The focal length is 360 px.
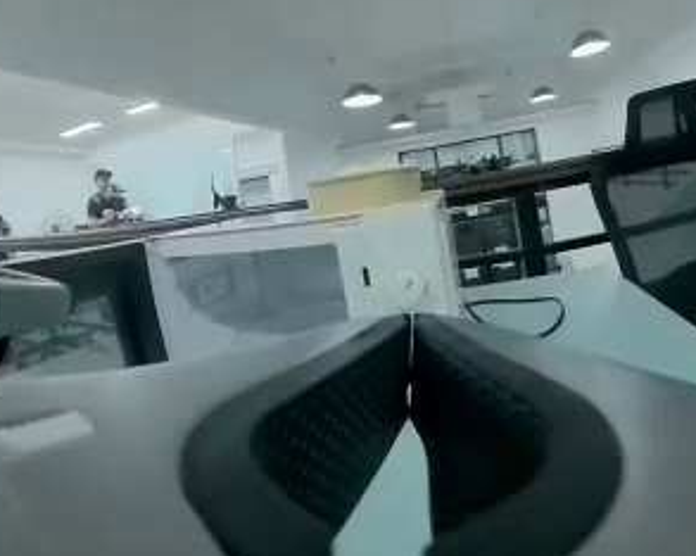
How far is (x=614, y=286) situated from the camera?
0.75m

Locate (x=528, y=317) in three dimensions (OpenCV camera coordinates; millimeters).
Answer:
(364, 99, 717)

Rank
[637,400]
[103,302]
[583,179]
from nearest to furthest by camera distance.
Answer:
[637,400] < [103,302] < [583,179]

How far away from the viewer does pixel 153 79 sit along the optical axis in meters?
3.29

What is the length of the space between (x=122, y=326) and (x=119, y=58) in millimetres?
3610

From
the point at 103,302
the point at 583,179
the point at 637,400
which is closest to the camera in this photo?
the point at 637,400

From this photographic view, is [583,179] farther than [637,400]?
Yes

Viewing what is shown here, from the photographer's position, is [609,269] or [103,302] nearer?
[103,302]

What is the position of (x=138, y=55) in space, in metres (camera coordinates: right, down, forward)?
(-2.189, -1.978, 2.948)

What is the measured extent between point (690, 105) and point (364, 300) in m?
0.90

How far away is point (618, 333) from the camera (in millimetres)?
539

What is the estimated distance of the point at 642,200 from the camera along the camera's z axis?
715mm

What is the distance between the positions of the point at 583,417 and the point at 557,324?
27.13 inches

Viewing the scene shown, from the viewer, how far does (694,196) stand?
24.47 inches

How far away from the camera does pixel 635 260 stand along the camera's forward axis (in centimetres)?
76.1

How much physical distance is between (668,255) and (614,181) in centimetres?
23.6

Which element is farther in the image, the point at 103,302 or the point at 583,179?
the point at 583,179

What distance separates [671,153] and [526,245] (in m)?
0.49

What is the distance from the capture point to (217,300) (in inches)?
29.23

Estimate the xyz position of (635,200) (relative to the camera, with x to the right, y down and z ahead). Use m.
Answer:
(0.717, -0.142, 0.727)

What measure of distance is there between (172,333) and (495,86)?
5.69 m

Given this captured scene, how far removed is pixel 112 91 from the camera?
3.08m

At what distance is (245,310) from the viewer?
804 millimetres
